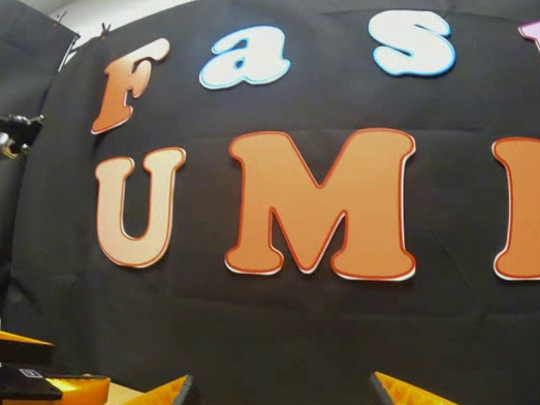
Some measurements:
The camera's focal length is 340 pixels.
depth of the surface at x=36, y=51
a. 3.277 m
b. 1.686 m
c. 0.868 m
c
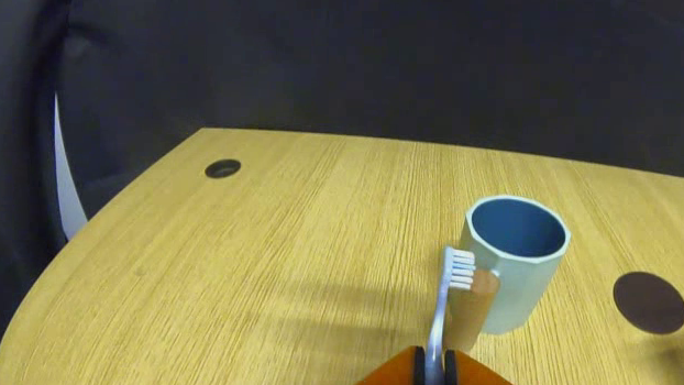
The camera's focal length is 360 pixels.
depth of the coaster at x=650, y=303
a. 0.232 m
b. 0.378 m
a
